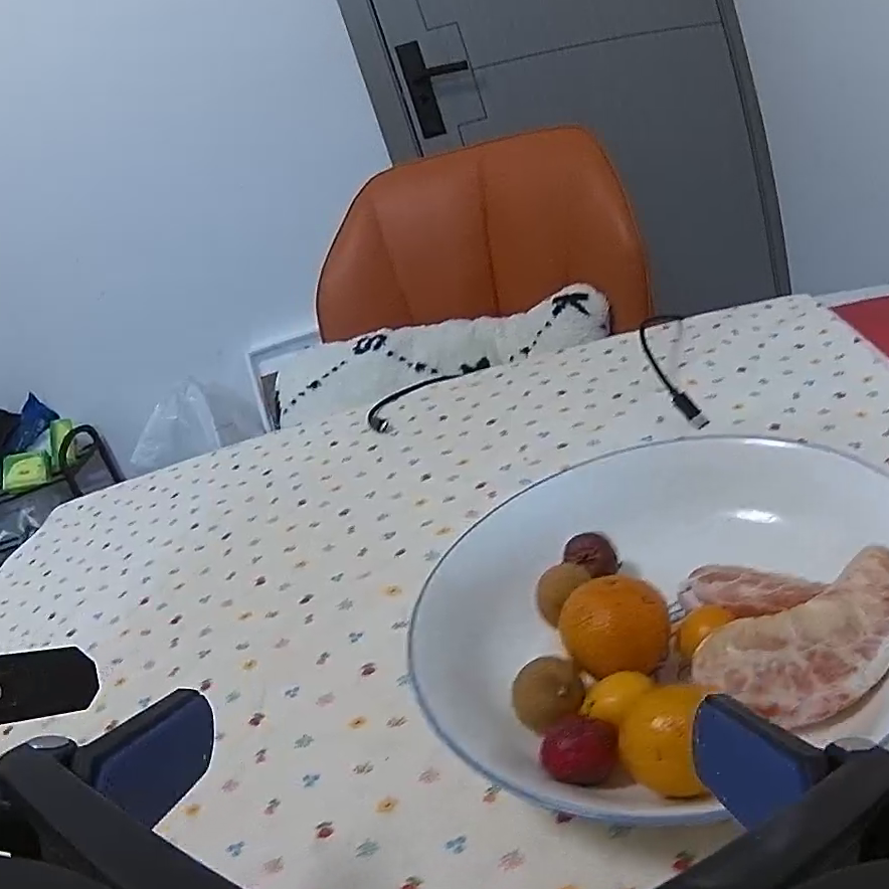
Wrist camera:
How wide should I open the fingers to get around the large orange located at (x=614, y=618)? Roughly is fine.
40 millimetres.

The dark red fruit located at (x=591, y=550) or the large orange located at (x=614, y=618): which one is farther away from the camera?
The dark red fruit.

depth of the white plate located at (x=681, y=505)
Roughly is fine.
335 millimetres.

